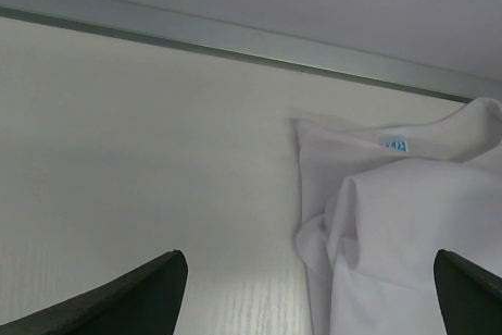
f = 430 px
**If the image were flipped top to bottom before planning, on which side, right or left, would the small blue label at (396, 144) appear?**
Right

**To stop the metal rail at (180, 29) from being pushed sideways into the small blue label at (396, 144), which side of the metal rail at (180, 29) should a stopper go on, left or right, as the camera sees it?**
Right

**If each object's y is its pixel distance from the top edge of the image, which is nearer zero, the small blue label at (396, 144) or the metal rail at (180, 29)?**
The metal rail

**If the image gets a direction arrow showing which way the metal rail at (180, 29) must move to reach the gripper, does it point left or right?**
Right

